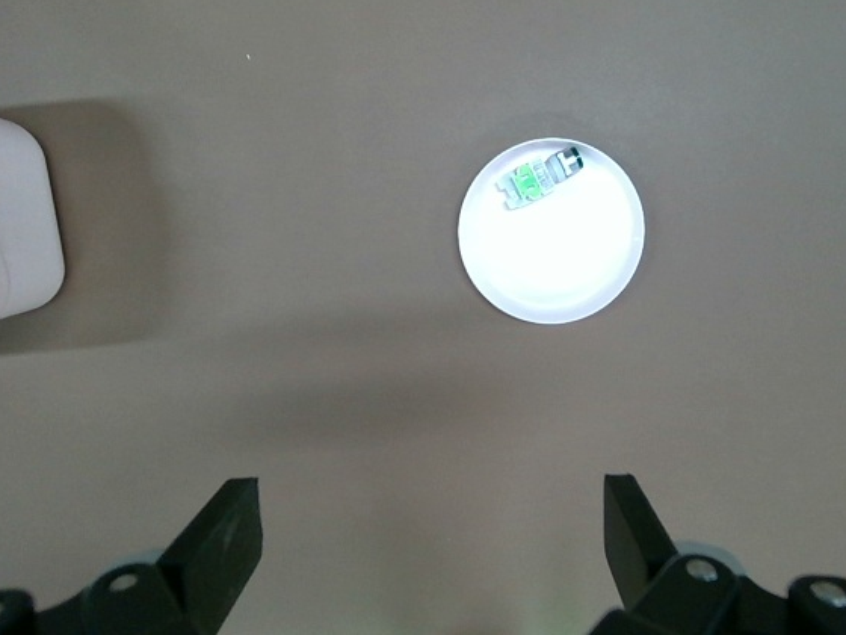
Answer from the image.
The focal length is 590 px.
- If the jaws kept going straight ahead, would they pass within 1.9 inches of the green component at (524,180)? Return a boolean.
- false
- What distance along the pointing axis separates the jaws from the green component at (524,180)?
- 16 inches
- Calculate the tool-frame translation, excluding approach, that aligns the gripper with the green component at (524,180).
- 3 inches right and 4 inches up
